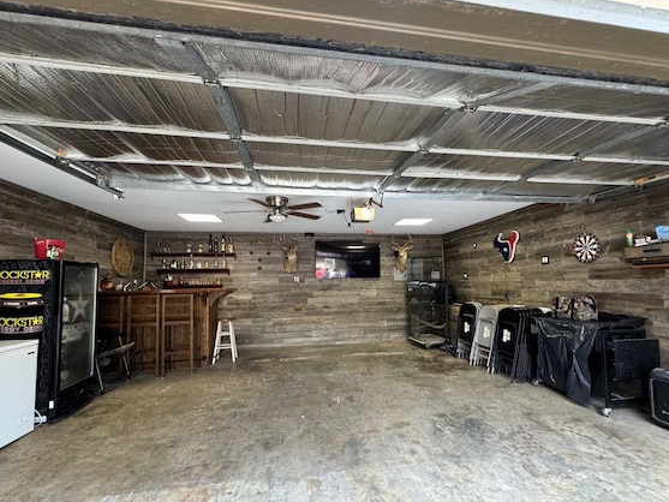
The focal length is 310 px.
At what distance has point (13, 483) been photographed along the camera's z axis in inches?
90.6

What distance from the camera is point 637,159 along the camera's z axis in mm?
2722

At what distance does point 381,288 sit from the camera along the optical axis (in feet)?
23.9

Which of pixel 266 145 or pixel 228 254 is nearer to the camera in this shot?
pixel 266 145

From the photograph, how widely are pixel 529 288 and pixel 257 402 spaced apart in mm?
4346

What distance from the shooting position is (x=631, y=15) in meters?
0.89

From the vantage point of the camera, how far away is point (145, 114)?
82.4 inches

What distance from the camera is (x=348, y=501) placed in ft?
6.50

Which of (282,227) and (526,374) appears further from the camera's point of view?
(282,227)

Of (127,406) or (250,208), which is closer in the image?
(127,406)

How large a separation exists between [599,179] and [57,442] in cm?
595

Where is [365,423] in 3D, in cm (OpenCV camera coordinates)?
(32, 173, 307)

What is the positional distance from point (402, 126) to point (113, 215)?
505 cm

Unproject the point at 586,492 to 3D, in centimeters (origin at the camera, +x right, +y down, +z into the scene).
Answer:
(169, 162, 198)

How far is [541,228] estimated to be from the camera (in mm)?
4655

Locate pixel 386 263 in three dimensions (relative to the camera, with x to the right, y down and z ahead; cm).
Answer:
(123, 31, 734)

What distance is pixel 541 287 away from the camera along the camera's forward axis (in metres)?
4.63

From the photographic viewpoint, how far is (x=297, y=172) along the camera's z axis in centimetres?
312

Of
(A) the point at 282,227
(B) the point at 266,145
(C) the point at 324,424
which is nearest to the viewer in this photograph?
(B) the point at 266,145

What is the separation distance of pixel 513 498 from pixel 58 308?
4.42m

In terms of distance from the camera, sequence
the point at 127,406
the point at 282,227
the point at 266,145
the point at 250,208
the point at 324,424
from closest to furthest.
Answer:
the point at 266,145 < the point at 324,424 < the point at 127,406 < the point at 250,208 < the point at 282,227

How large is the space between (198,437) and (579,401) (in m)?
4.01

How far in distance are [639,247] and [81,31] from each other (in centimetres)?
473
